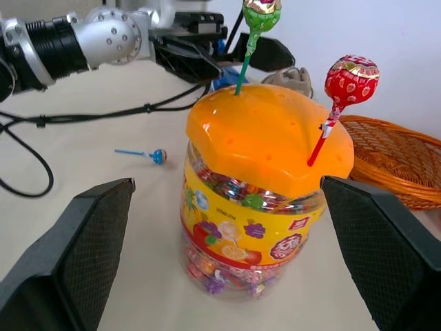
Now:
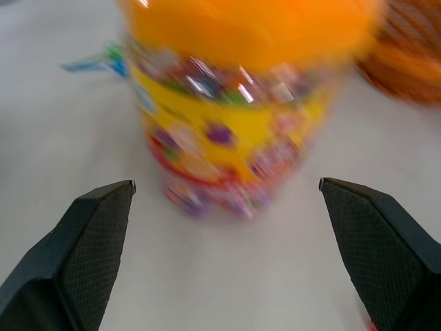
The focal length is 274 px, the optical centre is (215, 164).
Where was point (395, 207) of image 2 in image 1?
on the gripper
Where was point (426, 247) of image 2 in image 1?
on the gripper
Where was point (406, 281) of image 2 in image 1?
on the gripper
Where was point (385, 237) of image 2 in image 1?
on the gripper
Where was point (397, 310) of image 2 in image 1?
on the gripper
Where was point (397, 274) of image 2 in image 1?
on the gripper
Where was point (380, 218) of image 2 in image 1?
on the gripper
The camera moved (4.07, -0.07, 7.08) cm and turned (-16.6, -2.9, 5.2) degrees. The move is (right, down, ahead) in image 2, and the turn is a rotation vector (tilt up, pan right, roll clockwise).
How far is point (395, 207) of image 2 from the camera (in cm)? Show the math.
In image 1: it moves with the camera, so can't triangulate
Depth by eye ≈ 7.1 cm
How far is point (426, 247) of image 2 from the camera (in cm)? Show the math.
In image 1: it moves with the camera, so can't triangulate
Depth by eye ≈ 5.9 cm
